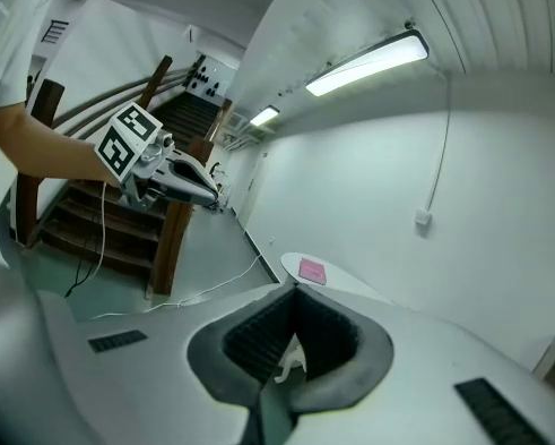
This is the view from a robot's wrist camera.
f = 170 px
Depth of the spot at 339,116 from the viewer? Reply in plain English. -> Approximately 1.78m.
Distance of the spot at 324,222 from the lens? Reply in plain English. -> That's 1.65m.
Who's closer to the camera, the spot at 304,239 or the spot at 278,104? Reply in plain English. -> The spot at 304,239, it seems.
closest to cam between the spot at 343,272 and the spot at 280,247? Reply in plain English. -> The spot at 343,272 sits closer.
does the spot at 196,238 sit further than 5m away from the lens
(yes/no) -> no
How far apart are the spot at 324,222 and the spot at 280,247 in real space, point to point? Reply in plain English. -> Approximately 0.81m.
